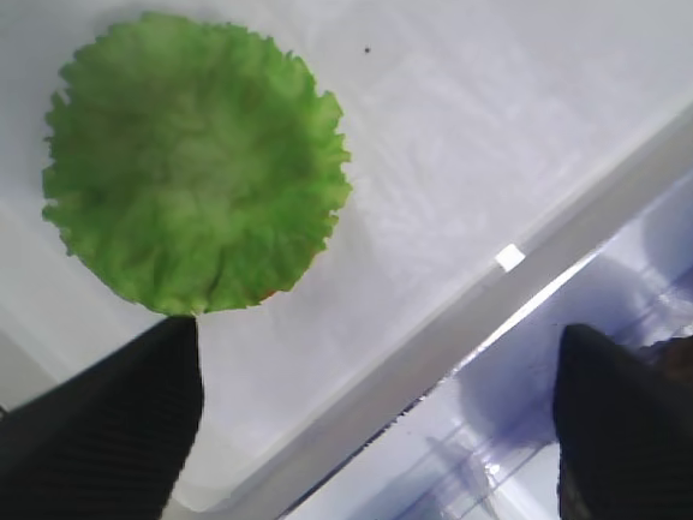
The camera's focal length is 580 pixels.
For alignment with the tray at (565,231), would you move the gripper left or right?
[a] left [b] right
[b]
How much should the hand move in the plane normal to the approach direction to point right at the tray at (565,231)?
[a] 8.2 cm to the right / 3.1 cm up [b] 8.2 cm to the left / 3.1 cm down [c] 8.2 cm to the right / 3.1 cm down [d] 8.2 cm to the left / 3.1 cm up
[c]
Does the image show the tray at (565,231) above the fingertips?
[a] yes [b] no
[a]
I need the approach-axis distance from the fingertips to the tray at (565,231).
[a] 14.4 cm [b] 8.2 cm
[a]
